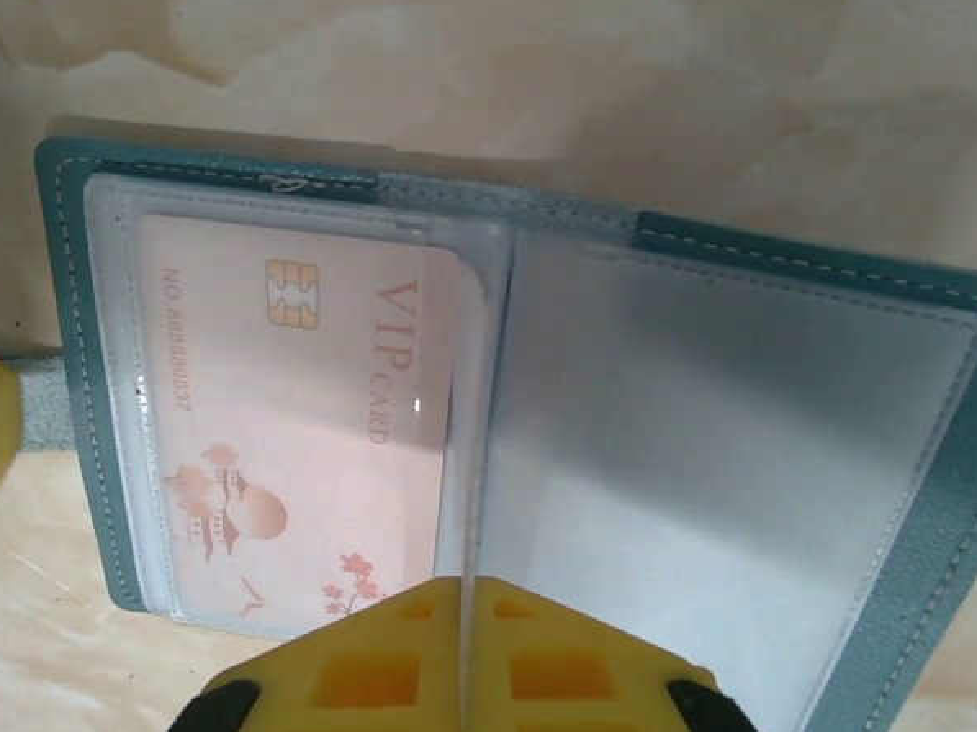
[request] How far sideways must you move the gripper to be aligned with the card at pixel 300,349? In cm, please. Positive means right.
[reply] -2.9
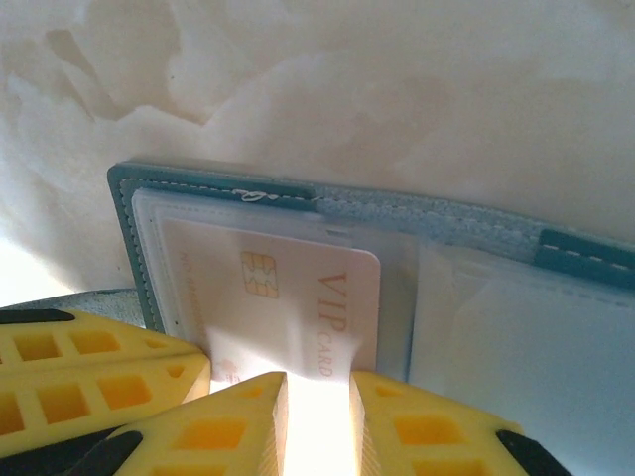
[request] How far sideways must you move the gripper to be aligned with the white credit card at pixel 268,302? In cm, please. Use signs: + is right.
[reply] -1.2
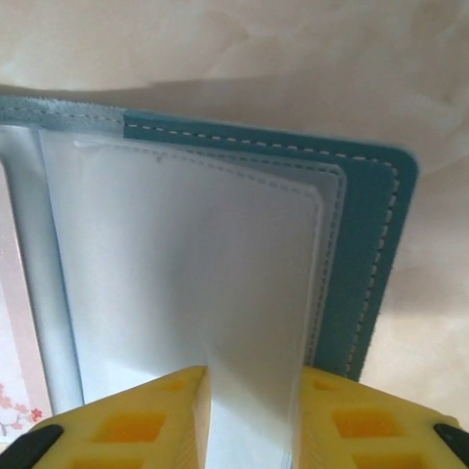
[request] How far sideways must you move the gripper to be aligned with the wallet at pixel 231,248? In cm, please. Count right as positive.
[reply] -0.4
